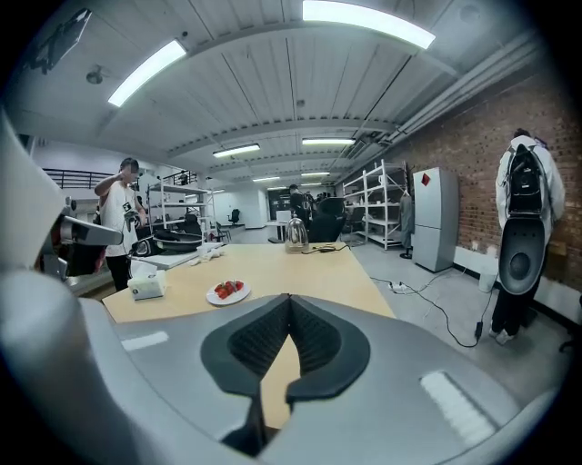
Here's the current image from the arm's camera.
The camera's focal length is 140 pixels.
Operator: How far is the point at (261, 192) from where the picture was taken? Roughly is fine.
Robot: 515 centimetres
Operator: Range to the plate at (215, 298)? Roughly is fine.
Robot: 38 centimetres
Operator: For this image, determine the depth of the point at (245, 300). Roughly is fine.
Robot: 39 centimetres
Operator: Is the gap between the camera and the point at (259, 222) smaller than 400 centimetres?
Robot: no
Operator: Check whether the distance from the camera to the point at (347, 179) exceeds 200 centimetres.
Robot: yes
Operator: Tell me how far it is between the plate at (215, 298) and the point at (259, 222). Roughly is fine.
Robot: 482 centimetres
